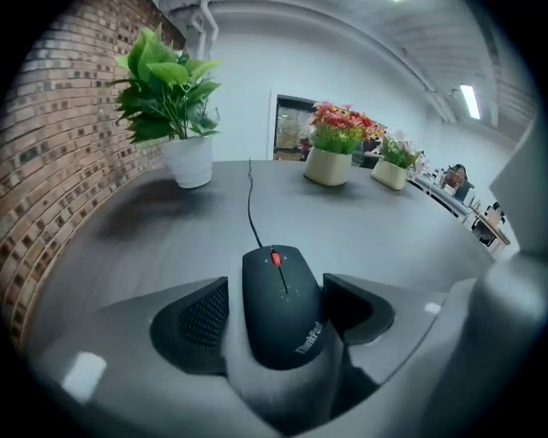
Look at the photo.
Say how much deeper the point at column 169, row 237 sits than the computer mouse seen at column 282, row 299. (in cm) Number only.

6.8

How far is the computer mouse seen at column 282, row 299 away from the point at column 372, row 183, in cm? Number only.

47.4

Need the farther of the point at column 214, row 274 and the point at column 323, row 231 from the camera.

point at column 323, row 231

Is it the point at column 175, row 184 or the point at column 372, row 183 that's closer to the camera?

point at column 175, row 184

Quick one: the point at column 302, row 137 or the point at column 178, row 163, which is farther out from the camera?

point at column 302, row 137

